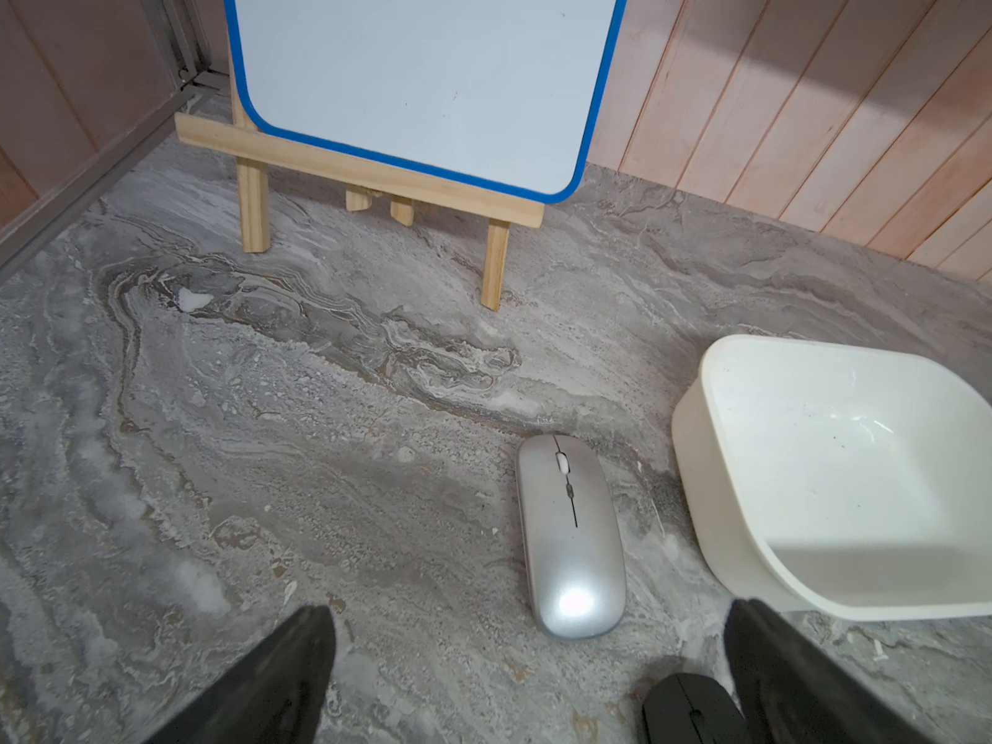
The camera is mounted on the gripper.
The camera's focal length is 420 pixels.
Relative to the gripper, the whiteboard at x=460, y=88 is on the left.
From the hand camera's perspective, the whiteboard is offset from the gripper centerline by 0.120m up.
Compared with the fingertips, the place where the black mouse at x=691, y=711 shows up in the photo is lower.
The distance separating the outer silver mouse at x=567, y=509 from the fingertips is 0.142m.
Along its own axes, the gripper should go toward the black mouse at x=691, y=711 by 0.078m right and 0.137m down.
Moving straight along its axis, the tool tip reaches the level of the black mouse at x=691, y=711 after 0.050m.
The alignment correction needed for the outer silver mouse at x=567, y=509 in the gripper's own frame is 0.021m right and 0.079m down.
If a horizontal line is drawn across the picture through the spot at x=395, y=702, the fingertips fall above it.
